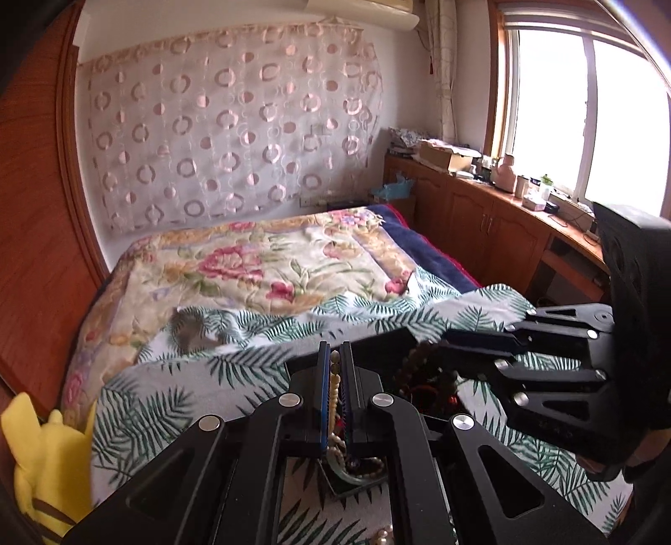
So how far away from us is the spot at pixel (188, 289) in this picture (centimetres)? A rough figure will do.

82 centimetres.

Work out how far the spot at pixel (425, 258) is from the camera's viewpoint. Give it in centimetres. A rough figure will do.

104 centimetres.

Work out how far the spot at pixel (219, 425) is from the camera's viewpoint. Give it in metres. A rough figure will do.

0.07 metres.

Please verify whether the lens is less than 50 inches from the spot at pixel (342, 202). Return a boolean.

False

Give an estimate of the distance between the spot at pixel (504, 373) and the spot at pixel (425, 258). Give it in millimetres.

989 millimetres.

